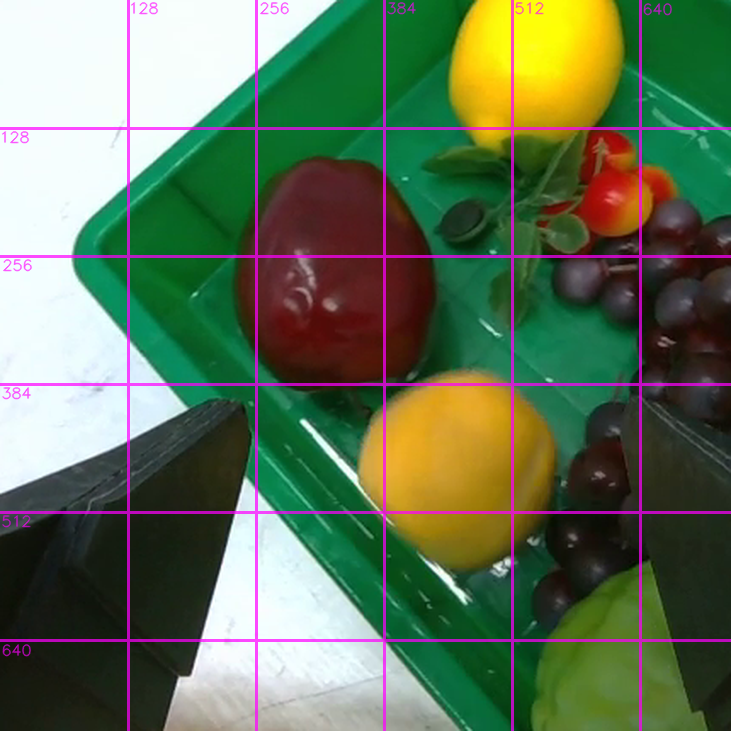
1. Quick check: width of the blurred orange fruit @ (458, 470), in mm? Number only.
60
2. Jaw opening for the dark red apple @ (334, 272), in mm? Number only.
68
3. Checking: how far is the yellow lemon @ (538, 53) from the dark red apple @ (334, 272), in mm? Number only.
111
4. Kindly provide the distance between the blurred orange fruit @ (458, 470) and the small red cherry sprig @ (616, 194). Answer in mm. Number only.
117
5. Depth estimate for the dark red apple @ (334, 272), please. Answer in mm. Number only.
218
